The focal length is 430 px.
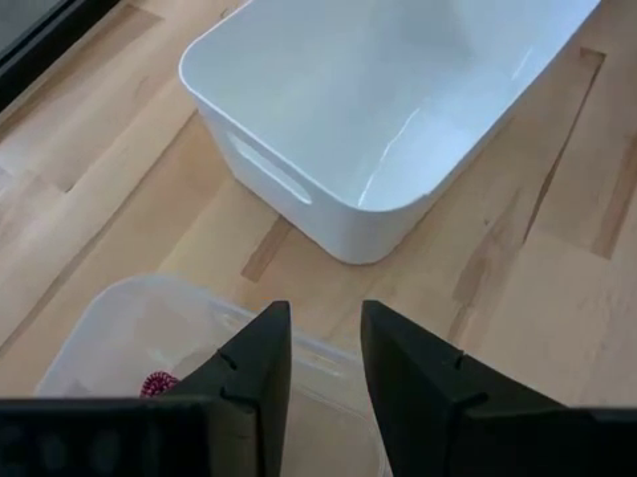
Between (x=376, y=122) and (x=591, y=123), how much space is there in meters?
0.14

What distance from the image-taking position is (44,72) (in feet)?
1.07

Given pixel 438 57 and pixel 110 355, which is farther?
pixel 438 57

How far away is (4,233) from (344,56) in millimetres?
265

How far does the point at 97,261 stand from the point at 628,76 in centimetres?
37.9

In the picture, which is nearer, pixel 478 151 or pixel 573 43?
pixel 478 151

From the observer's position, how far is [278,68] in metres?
0.28

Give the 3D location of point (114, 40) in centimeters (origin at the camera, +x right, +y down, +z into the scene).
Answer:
(-16.7, -16.2, 33.9)

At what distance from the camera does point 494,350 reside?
23.8cm

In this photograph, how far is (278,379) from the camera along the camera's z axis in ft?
0.25

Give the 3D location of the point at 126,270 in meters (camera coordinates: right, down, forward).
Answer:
(-0.119, 0.020, 0.258)

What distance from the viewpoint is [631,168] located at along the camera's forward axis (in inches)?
11.08

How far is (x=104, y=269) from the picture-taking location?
259 millimetres

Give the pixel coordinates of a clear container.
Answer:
(125, 346)

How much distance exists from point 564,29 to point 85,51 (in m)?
0.34

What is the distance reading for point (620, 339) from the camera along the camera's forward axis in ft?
0.79

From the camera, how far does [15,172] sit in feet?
0.95

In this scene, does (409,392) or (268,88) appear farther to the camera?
(268,88)
